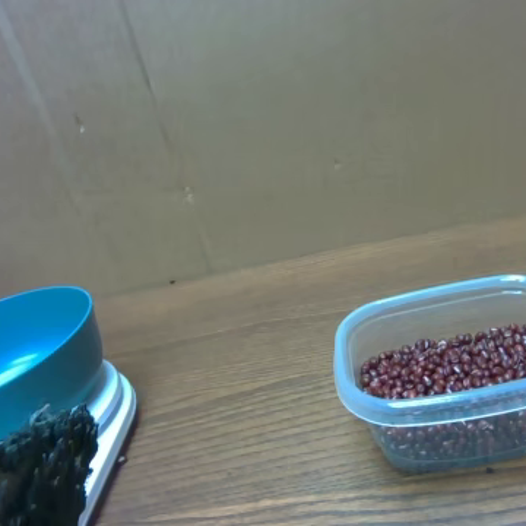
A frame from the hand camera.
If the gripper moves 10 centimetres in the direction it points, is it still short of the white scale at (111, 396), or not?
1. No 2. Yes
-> 2
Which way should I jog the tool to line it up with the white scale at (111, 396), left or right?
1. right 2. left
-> 2
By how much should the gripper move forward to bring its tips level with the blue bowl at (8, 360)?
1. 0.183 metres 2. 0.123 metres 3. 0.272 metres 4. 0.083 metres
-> 3
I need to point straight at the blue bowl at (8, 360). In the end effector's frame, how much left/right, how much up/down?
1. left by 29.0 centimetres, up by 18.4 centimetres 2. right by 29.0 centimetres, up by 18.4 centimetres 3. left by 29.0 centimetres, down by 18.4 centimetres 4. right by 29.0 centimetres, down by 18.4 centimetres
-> 3
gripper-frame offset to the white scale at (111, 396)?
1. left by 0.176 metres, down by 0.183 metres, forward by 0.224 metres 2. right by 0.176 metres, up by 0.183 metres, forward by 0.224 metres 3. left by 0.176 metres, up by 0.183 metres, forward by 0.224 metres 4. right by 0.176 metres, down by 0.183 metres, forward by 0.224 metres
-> 1
